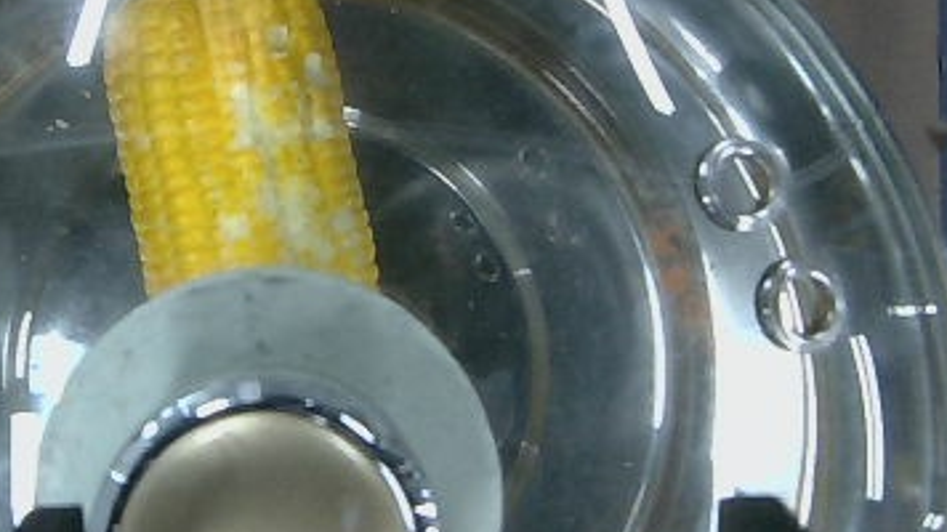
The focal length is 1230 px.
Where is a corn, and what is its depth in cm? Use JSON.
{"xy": [238, 129], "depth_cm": 25.5}
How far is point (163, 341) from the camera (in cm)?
17.9
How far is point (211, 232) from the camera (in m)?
0.254
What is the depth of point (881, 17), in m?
0.352
